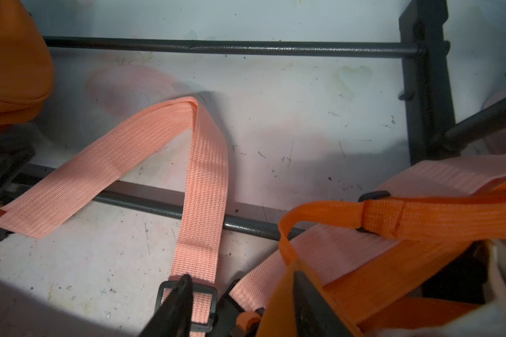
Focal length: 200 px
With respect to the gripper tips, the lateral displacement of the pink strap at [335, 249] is 6.7 centimetres right.
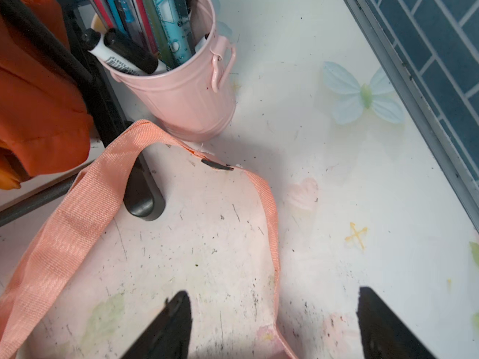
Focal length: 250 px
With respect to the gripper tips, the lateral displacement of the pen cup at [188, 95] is 6.9 centimetres left.
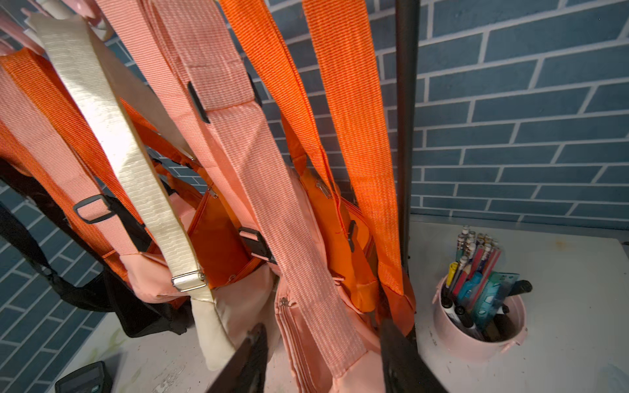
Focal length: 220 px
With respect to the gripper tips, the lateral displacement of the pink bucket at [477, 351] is 20.9 centimetres right.
